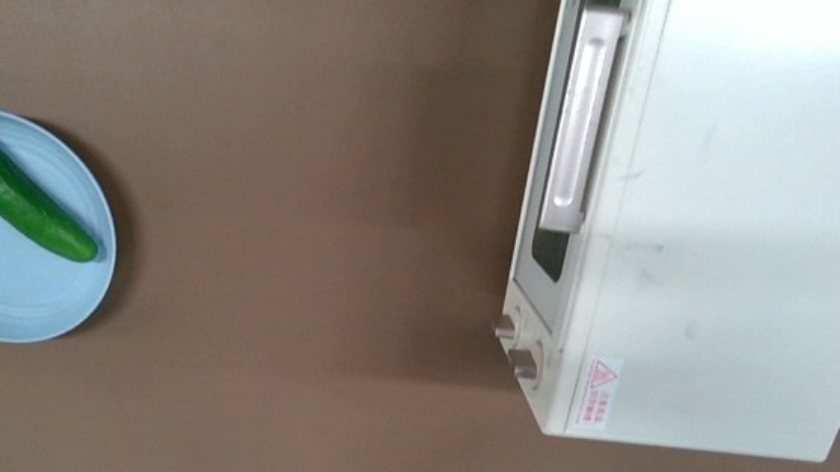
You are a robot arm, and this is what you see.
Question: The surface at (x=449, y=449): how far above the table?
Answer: 0.0 centimeters

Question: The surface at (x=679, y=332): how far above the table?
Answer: 20.9 centimeters

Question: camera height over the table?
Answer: 55.4 centimeters

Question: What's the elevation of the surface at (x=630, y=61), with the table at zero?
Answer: 20.3 centimeters

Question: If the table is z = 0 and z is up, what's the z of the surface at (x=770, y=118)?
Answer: 21.0 centimeters

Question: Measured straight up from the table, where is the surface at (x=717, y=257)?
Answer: 20.9 centimeters

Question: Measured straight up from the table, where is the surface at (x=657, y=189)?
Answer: 20.8 centimeters

